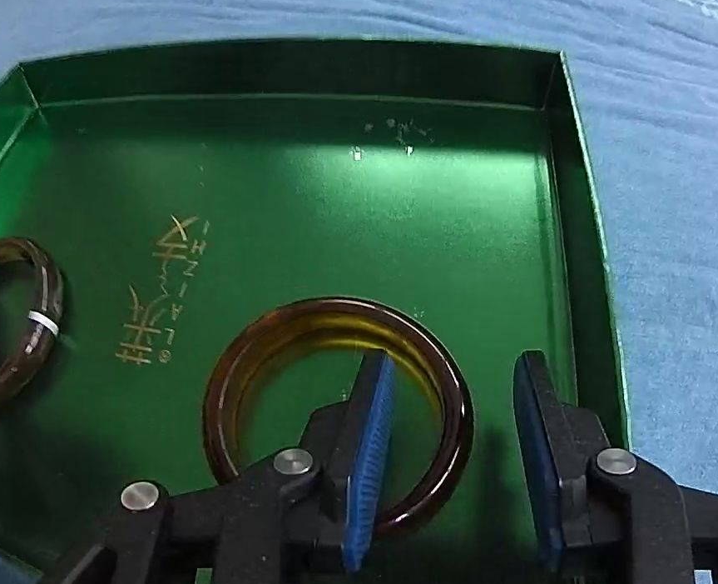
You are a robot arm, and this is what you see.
[INFO] deeper of point (164, 469) and point (486, 257): Point (486, 257).
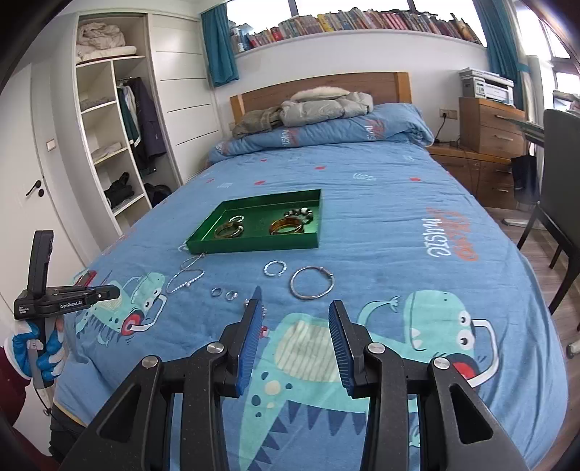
[INFO] deeper of point (108, 238) and point (405, 237): Point (108, 238).
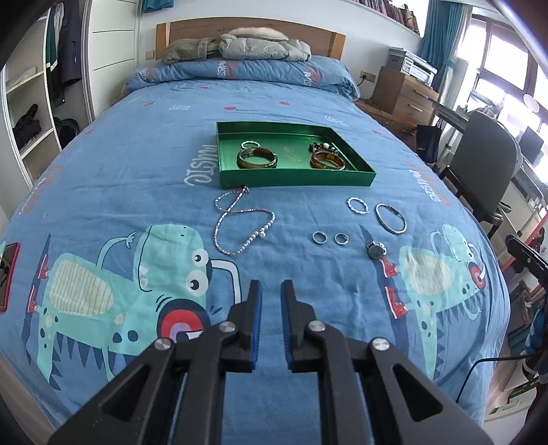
[INFO] deeper of the blue dinosaur-print bedspread @ (103, 171) and point (300, 370): The blue dinosaur-print bedspread @ (103, 171).
